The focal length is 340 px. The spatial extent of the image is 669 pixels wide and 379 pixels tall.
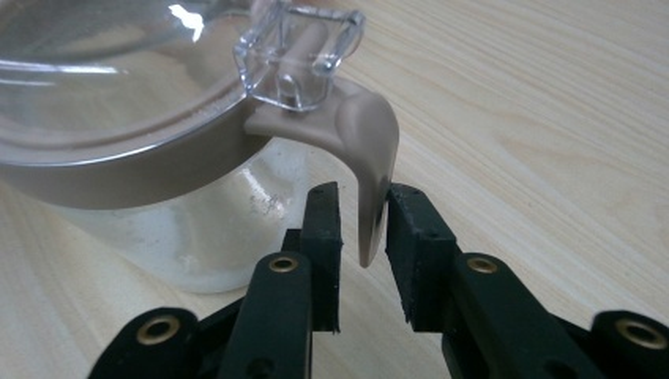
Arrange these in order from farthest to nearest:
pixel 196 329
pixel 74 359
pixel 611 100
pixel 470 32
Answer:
pixel 470 32 > pixel 611 100 > pixel 74 359 > pixel 196 329

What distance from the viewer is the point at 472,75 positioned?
0.672 feet

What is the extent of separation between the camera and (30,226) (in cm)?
15.1

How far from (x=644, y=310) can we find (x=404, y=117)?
0.436 ft

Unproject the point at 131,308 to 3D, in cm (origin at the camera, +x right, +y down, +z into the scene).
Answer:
(-8.0, 4.7, 13.4)

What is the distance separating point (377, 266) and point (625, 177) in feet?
0.444

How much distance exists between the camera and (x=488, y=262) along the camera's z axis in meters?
0.070

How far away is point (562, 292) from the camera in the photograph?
0.461 ft

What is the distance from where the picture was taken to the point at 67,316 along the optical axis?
13.2cm

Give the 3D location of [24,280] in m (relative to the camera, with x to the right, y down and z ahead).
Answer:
(-0.127, 0.037, 0.139)

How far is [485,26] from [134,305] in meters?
0.257

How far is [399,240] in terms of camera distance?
3.26 inches

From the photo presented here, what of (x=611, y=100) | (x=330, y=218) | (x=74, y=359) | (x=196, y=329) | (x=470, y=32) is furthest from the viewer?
(x=470, y=32)

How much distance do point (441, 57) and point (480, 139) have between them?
0.065m

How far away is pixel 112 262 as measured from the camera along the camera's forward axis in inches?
5.65

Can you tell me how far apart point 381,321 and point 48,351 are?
125 mm

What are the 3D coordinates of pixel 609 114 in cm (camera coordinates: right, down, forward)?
(15.5, -4.2, 19.1)

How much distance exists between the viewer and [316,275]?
0.242 feet

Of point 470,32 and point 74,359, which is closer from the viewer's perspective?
point 74,359

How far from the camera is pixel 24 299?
13.5 cm

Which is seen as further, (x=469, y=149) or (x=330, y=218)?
(x=469, y=149)

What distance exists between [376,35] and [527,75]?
96mm

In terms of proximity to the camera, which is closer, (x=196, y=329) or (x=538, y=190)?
(x=196, y=329)
